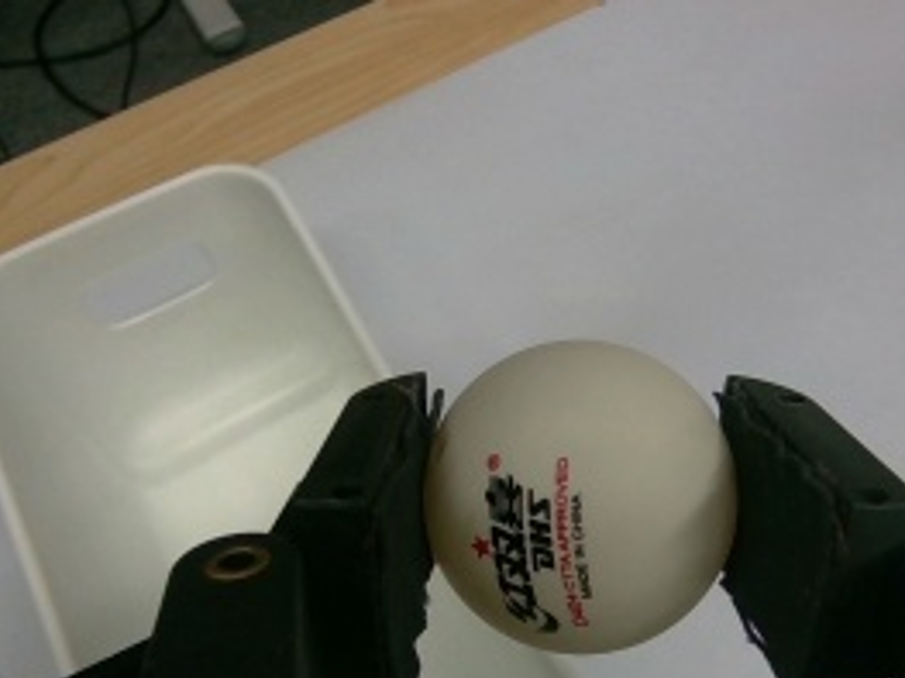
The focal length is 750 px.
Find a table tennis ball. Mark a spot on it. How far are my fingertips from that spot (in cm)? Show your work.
Where the fingertips would meet: at (569, 462), depth ≈ 11.4 cm
Table tennis ball: at (579, 473), depth ≈ 8.4 cm
Ahead = object depth − fingertip depth = 8.4 − 11.4 = -3.0 cm
Right of the fingertips ≈ -0.1 cm
Down from the fingertips ≈ -0.1 cm
Total distance = √(ahead² + right² + down²) = √((-3.0)² + (-0.1)² + (-0.1)²) = 3.0 cm
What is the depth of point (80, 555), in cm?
24.0
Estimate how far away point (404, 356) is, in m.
0.304
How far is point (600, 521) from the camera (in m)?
0.083
